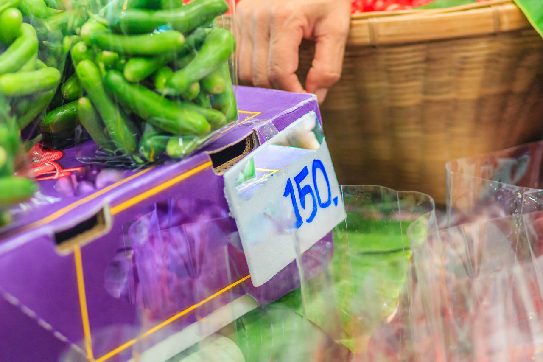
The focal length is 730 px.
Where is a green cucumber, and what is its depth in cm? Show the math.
Position in the image: (156, 108)
Opposite edges: (104, 79), (206, 133)
Span in the image = sqrt((206 - 104)^2 + (133 - 79)^2) = 115 px
Physical span ≈ 7.9 cm
Distance = focal length * physical span / span in the image = 730 * 7.9 / 115 = 50.1 cm
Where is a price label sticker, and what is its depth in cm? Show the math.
Position in the image: (284, 197)
Opposite edges: (257, 286), (312, 111)
Span in the image = sqrt((312 - 257)^2 + (286 - 111)^2) = 183 px
Physical span ≈ 14.0 cm
Distance = focal length * physical span / span in the image = 730 * 14.0 / 183 = 55.8 cm
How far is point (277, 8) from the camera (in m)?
0.66
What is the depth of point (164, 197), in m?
0.49
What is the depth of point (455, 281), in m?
0.56
